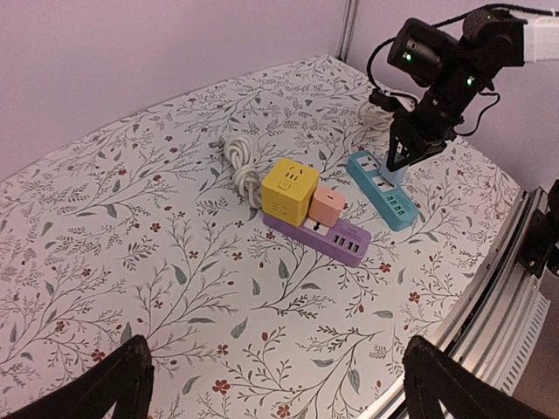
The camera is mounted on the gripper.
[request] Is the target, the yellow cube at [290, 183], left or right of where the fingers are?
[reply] Right, as far as I can tell.
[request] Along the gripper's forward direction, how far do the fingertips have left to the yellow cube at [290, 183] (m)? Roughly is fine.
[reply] Around 0.29 metres forward.
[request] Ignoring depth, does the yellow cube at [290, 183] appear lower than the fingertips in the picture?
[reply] No.
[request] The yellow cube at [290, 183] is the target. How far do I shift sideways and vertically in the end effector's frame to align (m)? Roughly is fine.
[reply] Go 0.02 metres right and 0.05 metres down.
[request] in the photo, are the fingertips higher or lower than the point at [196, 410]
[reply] The fingertips are higher in the photo.
